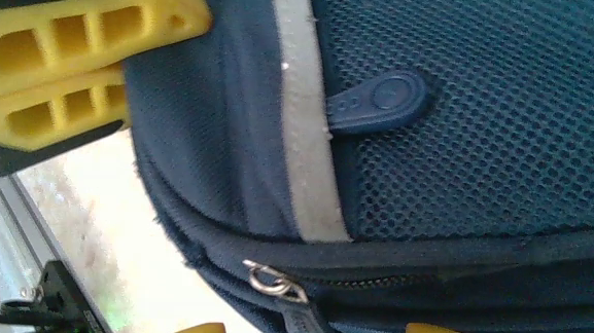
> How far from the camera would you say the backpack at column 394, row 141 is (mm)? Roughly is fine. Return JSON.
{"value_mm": 92}
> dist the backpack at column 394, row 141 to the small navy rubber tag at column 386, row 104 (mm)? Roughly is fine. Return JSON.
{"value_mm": 9}
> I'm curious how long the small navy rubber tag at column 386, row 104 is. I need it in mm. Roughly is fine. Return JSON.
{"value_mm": 23}
